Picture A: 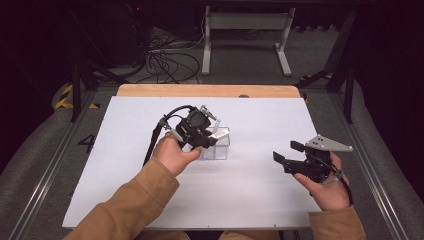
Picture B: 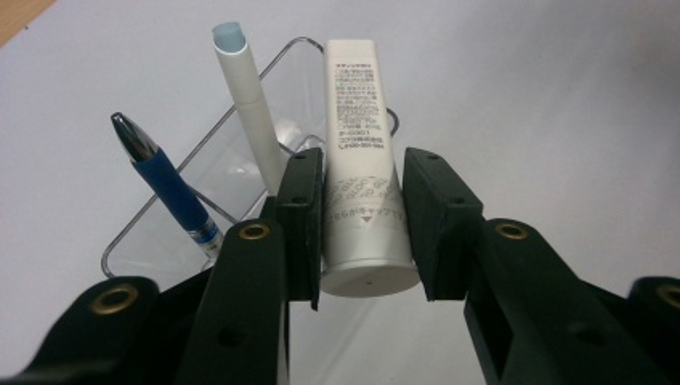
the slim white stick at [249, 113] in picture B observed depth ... 5.6 in
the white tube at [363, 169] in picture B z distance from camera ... 3.5 in
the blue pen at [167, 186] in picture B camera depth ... 5.0 in
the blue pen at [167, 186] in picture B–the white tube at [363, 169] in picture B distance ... 3.2 in
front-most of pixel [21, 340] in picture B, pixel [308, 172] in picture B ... pixel [308, 172] in picture B
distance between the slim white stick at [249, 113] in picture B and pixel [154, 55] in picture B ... 7.3 in
